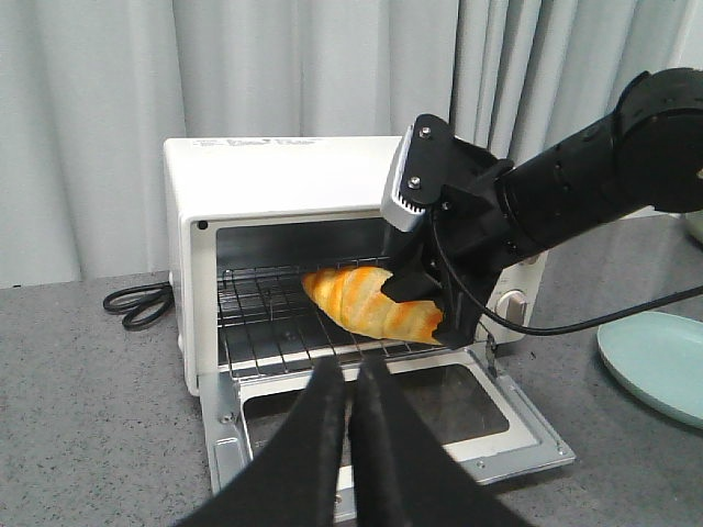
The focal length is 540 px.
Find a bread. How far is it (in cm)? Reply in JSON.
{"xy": [347, 293], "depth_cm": 48.8}
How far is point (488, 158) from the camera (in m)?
0.350
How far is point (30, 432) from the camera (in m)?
0.467
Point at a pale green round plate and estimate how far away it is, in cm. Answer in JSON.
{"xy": [650, 350], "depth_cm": 64.5}
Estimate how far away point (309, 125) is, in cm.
73.5
